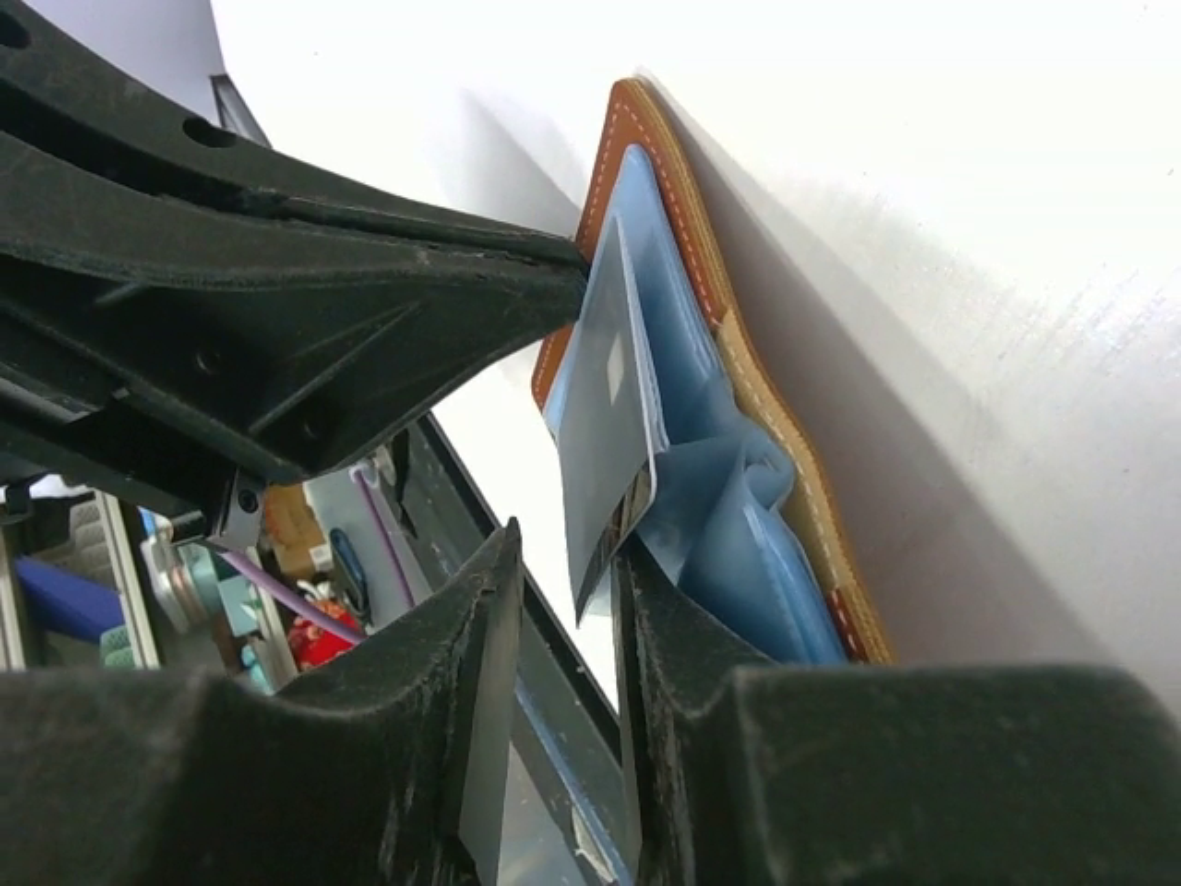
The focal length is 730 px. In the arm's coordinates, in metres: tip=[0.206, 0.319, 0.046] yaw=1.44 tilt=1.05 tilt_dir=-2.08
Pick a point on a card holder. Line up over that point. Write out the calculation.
Card holder: pixel (715, 534)
Spot straight below the gripper: (588, 534)
Gap right in the image ≈ 0.036 m
Gap up in the image ≈ 0.023 m
Image right, in the arm's axes = (cos(yaw), sin(yaw)) = (cos(1.44), sin(1.44)) = (0.130, 0.991)
Image up, in the arm's axes = (-sin(yaw), cos(yaw)) = (-0.991, 0.130)
Move = gap right × image right + gap up × image up = 0.036 × (0.130, 0.991) + 0.023 × (-0.991, 0.130) = (-0.018, 0.039) m
Goal = tip + move = (0.206, 0.319) + (-0.018, 0.039) = (0.188, 0.358) m
Distance to move = √((-0.018)² + 0.039²) = 0.043 m
Lined up already (within 0.02 m)? 0.043 ≥ 0.02, so no
